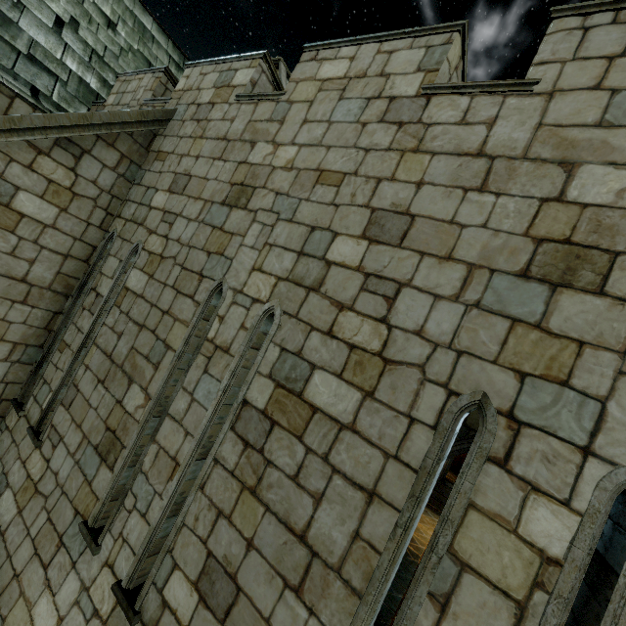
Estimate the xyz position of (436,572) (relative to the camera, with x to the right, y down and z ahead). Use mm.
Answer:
(893, 1873, 2258)

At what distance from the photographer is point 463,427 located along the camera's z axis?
5609mm

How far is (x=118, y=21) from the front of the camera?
32.0 ft

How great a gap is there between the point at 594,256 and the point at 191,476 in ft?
14.5

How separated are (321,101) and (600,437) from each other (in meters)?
4.66

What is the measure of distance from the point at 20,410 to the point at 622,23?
9.36 meters

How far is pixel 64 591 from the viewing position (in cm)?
374

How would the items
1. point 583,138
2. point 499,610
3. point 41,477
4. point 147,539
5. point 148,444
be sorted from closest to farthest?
point 499,610, point 583,138, point 147,539, point 148,444, point 41,477

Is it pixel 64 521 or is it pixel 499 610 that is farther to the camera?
pixel 64 521

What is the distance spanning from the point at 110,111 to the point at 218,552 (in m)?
6.67

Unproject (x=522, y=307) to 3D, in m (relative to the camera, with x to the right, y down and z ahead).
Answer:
(1.66, -0.04, 2.48)

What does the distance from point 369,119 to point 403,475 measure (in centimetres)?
384

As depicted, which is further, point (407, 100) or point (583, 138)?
point (407, 100)

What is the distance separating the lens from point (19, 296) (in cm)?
537

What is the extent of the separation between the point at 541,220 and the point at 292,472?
3.11 m

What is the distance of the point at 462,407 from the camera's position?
2.47 meters

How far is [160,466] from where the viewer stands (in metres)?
3.74

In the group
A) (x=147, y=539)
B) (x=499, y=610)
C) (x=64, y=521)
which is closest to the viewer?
(x=499, y=610)

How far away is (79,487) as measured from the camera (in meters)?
4.31

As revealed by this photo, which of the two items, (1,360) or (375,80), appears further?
(1,360)

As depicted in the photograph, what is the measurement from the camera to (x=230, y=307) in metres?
3.96

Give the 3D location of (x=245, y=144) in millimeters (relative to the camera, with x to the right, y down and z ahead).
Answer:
(-1041, -2584, 4793)

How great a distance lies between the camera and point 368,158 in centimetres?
362
